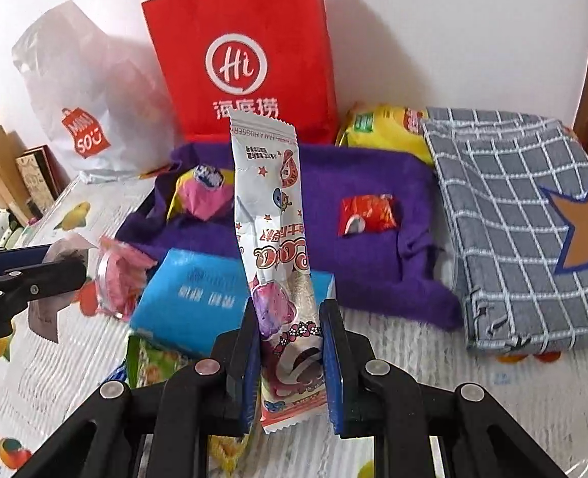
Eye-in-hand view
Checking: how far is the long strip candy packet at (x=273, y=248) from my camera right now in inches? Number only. 3.8
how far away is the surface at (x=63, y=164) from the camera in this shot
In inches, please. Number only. 27.8
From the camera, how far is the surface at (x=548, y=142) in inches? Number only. 12.1
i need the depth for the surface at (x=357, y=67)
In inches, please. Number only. 16.6
